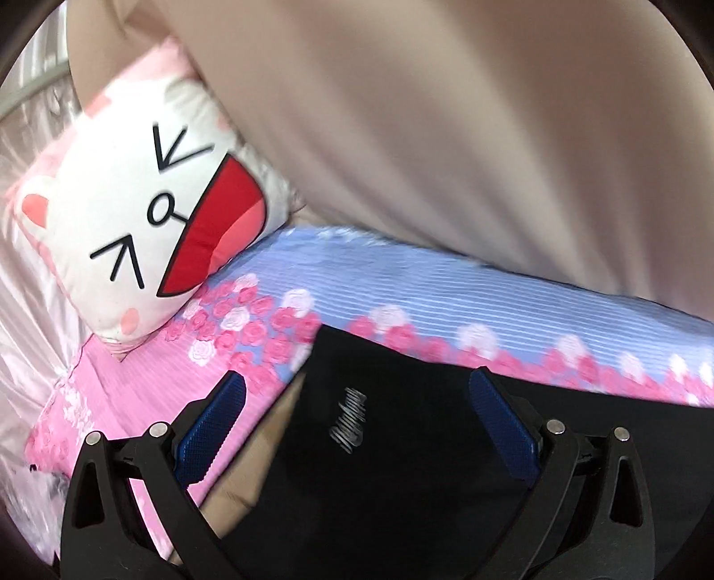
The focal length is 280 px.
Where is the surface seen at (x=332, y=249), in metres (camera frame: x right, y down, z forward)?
(-0.025, -0.048, 0.309)

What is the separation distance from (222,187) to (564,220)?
33.0cm

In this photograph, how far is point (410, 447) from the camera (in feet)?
0.502

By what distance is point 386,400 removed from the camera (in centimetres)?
18.0

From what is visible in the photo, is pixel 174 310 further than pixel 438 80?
Yes

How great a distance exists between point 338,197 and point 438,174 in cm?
11.9

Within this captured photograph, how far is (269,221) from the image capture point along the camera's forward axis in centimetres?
32.4

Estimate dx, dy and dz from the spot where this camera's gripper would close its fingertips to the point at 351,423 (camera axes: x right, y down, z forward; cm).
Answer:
(-0.2, 5.4, 4.0)

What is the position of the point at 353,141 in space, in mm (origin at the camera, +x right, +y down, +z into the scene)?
(-1, -126, 207)

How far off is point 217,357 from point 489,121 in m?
0.289

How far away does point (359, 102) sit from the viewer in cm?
17.3

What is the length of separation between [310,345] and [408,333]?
0.080 meters

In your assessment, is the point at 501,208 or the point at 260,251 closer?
the point at 501,208

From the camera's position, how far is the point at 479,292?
0.776ft

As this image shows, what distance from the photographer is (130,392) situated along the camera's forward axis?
19.9 centimetres

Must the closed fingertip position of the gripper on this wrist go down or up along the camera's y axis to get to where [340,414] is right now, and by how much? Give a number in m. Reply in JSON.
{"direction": "down", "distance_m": 0.050}

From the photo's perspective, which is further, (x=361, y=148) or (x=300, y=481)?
(x=361, y=148)

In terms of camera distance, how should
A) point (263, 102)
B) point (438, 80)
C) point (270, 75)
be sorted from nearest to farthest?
point (438, 80)
point (270, 75)
point (263, 102)

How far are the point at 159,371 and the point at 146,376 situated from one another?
0.061 feet

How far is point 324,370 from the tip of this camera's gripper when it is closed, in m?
0.080

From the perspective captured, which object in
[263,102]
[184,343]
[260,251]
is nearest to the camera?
[263,102]

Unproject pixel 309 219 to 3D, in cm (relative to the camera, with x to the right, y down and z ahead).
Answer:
(-5.9, -9.4, 34.4)

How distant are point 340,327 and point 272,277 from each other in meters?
0.109

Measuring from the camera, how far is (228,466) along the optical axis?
15.3cm

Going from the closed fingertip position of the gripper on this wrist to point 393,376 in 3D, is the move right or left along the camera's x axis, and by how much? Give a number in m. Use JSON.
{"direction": "right", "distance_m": 0.029}

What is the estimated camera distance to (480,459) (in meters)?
0.136

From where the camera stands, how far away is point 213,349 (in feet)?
0.763
